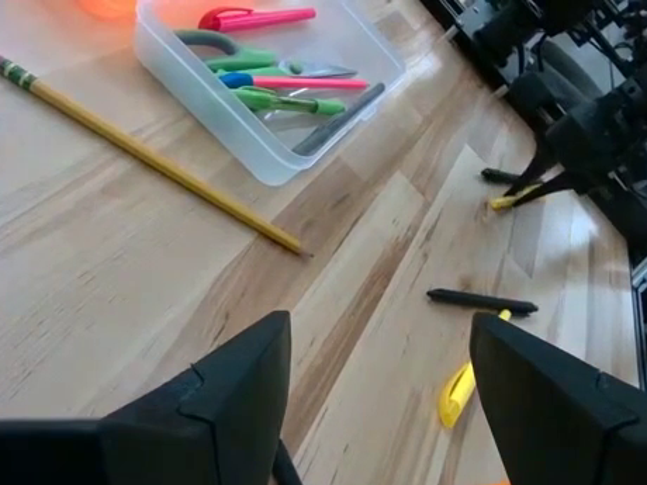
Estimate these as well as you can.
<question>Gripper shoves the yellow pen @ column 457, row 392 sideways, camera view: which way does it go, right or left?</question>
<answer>Right.</answer>
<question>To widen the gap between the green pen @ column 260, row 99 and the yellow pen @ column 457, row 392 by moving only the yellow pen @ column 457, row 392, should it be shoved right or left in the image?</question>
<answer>Right.</answer>
